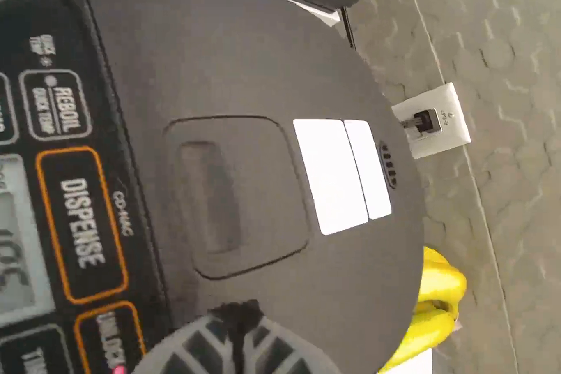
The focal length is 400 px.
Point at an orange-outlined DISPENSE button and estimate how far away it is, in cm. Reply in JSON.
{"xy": [85, 234], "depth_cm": 11.2}
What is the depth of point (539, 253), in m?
0.410
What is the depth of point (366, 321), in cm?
19.1
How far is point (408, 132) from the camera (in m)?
0.493
